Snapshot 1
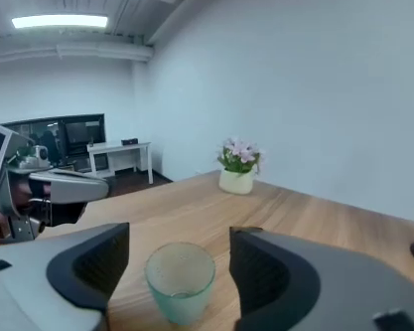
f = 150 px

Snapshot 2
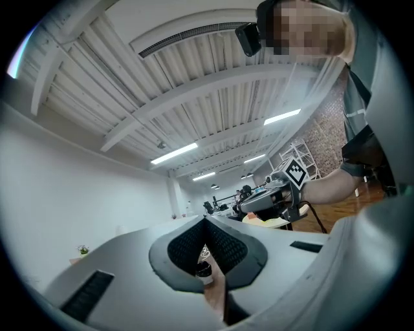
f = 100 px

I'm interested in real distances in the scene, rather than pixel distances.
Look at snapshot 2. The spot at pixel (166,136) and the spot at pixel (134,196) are 1.79 m apart.
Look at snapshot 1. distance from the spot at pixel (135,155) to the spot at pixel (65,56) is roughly 2.57 m
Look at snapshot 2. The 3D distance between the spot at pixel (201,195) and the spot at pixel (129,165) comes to 3.46 m.
